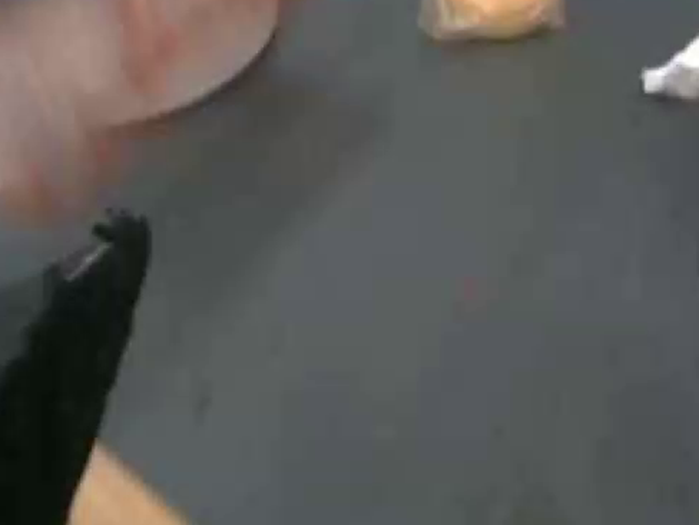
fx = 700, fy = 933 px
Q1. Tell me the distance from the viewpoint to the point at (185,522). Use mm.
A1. 234 millimetres.

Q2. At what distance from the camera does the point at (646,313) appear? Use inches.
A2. 10.3 inches.

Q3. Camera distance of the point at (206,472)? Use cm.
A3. 24.5 centimetres.

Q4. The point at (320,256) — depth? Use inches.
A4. 12.2 inches.

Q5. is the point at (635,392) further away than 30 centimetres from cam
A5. Nope.

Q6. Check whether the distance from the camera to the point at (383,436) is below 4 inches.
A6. Nope.

